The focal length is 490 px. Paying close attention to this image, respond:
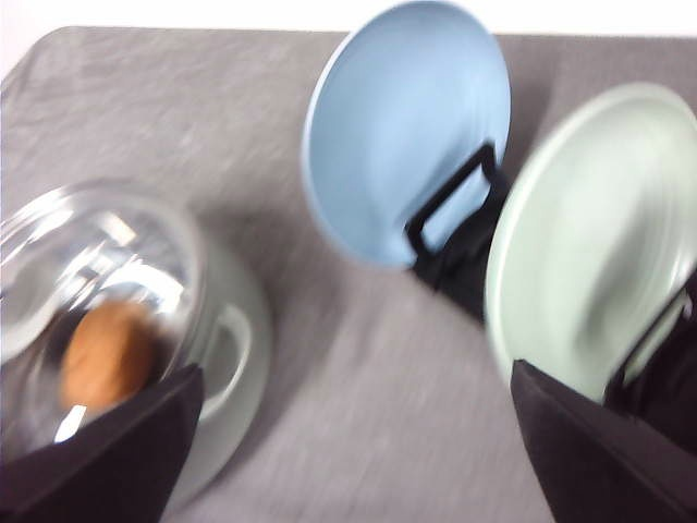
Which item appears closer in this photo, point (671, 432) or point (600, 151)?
point (600, 151)

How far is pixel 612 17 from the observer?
51.6 cm

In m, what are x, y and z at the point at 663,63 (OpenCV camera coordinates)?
(0.307, -0.197, 0.495)

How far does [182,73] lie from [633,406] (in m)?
0.673

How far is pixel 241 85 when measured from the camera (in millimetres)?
653

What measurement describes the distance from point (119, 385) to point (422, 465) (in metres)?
0.237

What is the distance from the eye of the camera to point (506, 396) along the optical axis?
15.10 inches

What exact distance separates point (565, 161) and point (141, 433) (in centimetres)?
26.7

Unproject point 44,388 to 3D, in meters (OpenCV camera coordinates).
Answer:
(-0.280, 0.114, 0.441)

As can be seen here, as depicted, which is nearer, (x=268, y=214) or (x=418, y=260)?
(x=418, y=260)

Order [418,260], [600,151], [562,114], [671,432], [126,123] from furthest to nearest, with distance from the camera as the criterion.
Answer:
[126,123]
[562,114]
[418,260]
[671,432]
[600,151]

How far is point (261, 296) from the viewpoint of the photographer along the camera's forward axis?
1.540ft

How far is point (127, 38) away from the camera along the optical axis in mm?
783

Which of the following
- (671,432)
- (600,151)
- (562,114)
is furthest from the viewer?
(562,114)

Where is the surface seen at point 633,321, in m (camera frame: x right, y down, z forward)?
(0.199, 0.045, 0.358)

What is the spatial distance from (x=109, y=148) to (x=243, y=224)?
26.4 centimetres

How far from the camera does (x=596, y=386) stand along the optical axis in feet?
1.121

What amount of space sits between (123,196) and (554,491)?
0.373 metres

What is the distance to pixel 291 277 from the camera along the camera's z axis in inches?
19.15

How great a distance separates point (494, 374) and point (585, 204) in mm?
152

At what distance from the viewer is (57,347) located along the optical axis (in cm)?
45.5

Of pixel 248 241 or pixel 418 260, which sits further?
pixel 248 241

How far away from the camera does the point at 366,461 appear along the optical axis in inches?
15.19
